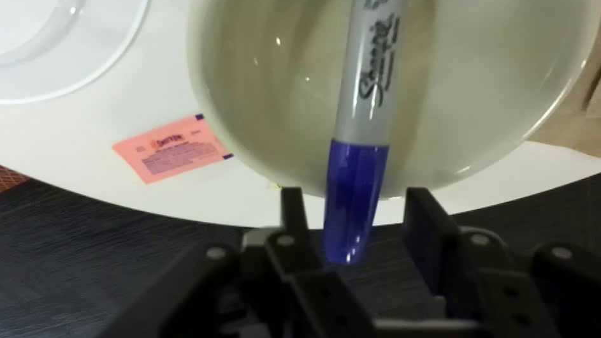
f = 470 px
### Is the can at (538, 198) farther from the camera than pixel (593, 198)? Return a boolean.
Can not found

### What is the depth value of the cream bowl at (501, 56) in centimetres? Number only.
19.0

